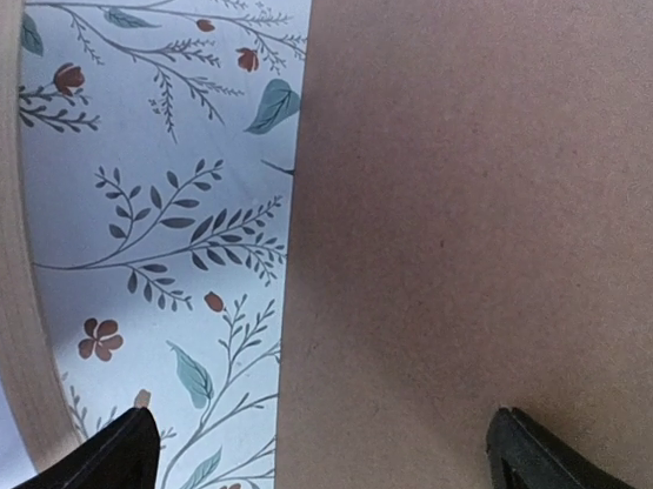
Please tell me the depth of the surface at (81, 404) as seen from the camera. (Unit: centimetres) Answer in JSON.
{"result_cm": 11.9}
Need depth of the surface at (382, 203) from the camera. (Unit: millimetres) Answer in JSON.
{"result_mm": 134}
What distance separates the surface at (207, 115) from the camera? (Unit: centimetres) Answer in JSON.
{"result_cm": 15.0}
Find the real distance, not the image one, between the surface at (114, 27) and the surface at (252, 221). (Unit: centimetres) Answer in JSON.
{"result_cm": 9.7}
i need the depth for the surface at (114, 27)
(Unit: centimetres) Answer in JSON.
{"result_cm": 12.2}
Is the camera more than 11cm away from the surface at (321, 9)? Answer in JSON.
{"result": true}
